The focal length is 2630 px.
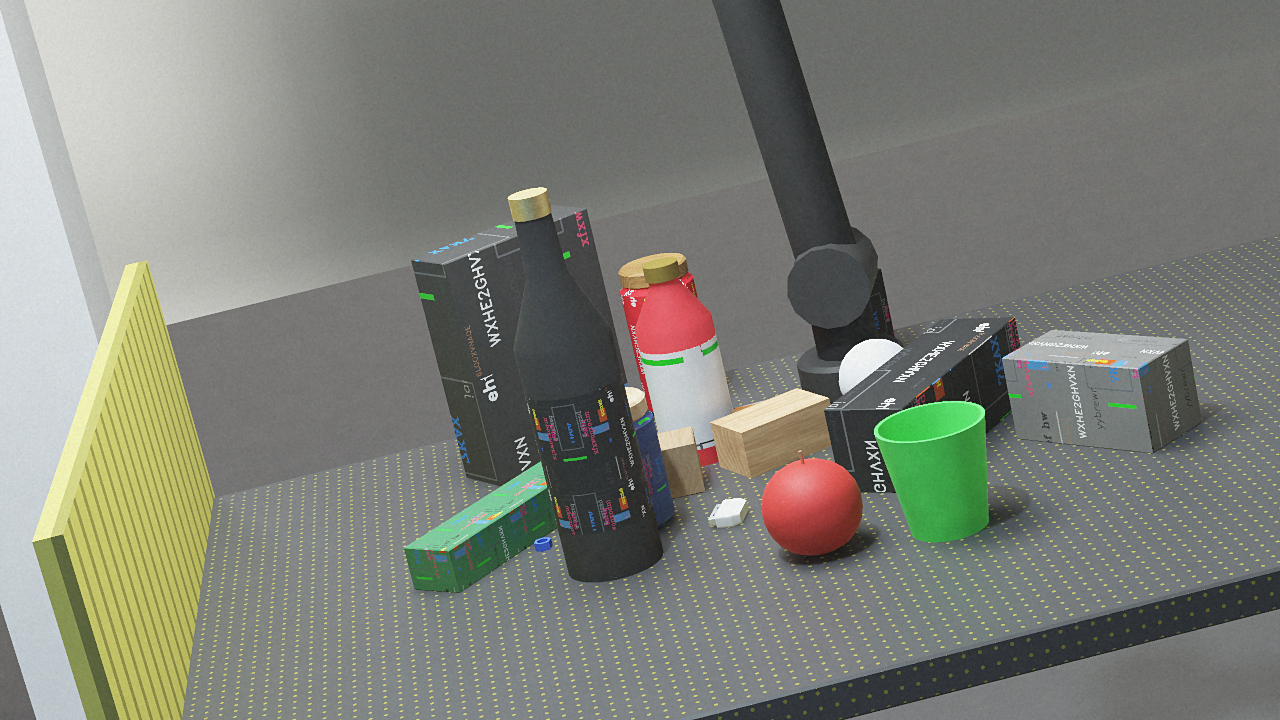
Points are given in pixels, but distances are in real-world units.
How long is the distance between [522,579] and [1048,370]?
443 millimetres

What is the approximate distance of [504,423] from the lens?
2285 mm

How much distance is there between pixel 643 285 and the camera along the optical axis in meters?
2.33

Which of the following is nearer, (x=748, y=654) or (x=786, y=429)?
(x=748, y=654)

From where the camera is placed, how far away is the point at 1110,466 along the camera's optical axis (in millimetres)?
2012

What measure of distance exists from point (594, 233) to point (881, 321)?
4241 mm

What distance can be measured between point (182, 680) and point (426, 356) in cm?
386.9

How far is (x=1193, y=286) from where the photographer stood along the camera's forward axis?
2.40 metres

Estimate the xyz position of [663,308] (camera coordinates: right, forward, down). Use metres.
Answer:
(0.020, 2.195, -0.043)

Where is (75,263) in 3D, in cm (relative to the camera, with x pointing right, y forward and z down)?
(-66.7, 311.5, -11.4)

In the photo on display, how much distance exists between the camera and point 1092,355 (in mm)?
2050

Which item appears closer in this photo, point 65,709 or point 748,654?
point 748,654

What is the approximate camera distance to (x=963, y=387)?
83.13 inches

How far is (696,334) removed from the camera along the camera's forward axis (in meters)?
2.19

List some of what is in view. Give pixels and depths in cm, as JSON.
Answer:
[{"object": "block", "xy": [772, 433], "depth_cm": 217.0}, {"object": "bottle", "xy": [579, 411], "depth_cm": 197.6}]

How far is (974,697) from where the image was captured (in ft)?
11.71

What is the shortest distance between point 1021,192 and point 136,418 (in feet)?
13.77
